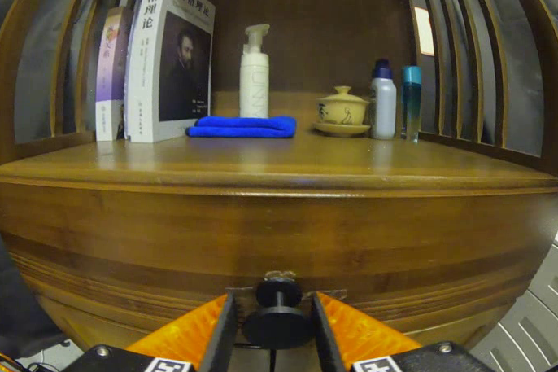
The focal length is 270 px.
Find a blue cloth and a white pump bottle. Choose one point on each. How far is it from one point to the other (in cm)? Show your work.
Blue cloth: at (215, 126), depth ≈ 33.4 cm
White pump bottle: at (255, 59), depth ≈ 34.4 cm
Offset in the image plane ≈ 13.0 cm
Depth offset = 34.4 - 33.4 = 1.0 cm
Straight-line distance = sqrt(offset in the image plane^2 + depth offset^2) = sqrt(13.0^2 + 1.0^2) = 13.0 cm
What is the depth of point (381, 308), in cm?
15.2
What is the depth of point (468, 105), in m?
0.286
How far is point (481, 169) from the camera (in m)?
0.162
